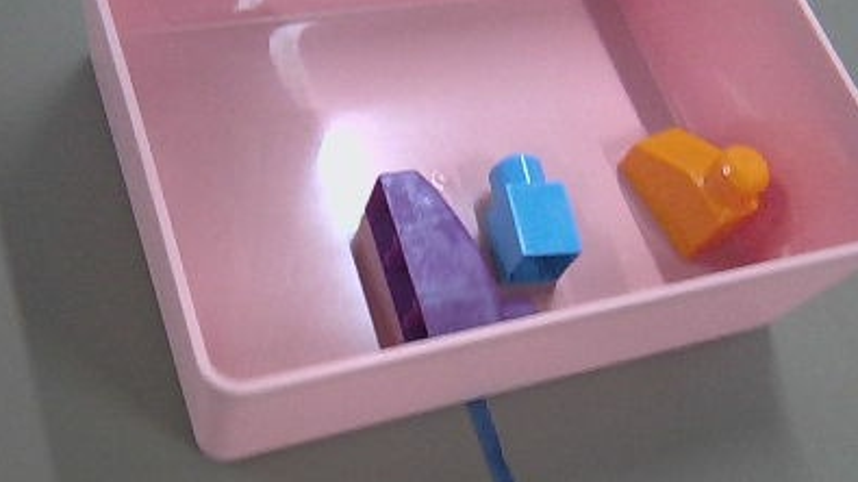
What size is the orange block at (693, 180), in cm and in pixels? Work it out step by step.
Actual span: about 5.7 cm
Opposite edges: (650, 211), (744, 145)
Apparent span = sqrt((744 - 650)^2 + (211 - 145)^2) = 115 px
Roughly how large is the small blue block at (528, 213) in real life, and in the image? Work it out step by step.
Actual span: about 6.3 cm
Opposite edges: (513, 154), (545, 281)
Apparent span = sqrt((545 - 513)^2 + (281 - 154)^2) = 131 px
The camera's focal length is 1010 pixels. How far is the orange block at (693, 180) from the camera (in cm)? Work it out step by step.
Depth = focal length * actual span / apparent span = 1010 * 5.7 / 115 = 50.1 cm
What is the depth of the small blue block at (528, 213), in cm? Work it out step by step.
Depth = focal length * actual span / apparent span = 1010 * 6.3 / 131 = 48.6 cm
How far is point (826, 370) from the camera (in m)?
0.519
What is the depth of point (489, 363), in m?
0.402
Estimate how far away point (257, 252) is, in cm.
46.9
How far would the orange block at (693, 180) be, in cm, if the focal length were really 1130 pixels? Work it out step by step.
Depth = focal length * actual span / apparent span = 1130 * 5.7 / 115 = 56.0 cm
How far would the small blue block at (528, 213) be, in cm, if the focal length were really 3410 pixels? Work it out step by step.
Depth = focal length * actual span / apparent span = 3410 * 6.3 / 131 = 164.0 cm
